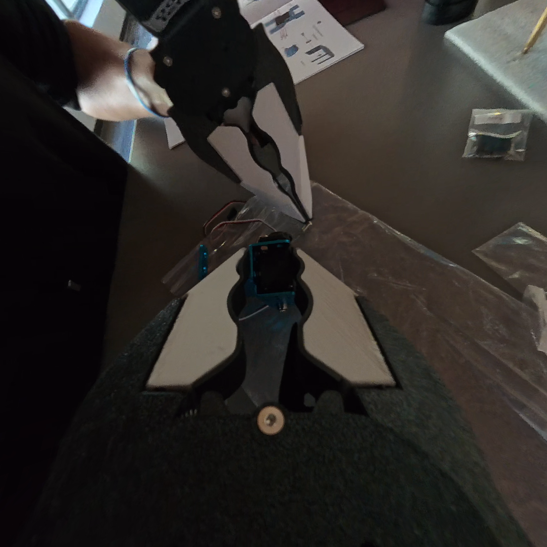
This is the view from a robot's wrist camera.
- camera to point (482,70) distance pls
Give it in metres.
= 0.228
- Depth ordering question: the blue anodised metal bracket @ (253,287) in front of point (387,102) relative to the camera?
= Yes.
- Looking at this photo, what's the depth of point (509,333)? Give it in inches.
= 5.7
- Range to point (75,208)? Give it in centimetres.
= 23.4
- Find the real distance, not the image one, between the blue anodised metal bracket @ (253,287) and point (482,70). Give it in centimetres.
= 31.6
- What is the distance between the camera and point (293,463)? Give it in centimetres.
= 4.5
